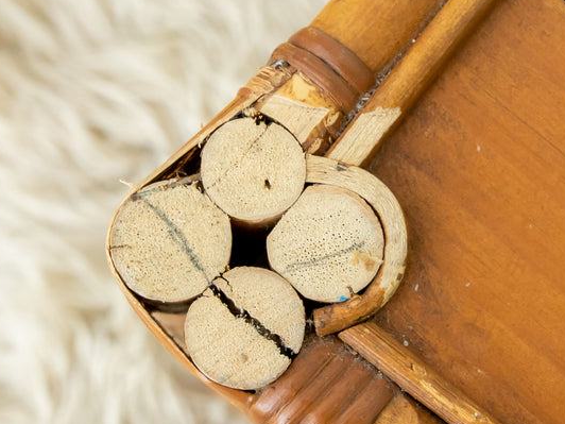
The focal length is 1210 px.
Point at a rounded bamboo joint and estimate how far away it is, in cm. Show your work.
Pixel: (169, 241)
Opposite edges: (136, 293), (201, 190)
Apparent size = √((201 − 136)² + (293 − 190)²) = 122 px
Actual size ≈ 2.5 cm
Distance from the camera = focal length × actual size / apparent size = 1210 × 2.5 / 122 = 24.8 cm
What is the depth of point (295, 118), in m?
0.256
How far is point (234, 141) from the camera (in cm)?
25.2
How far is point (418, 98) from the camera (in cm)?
26.7
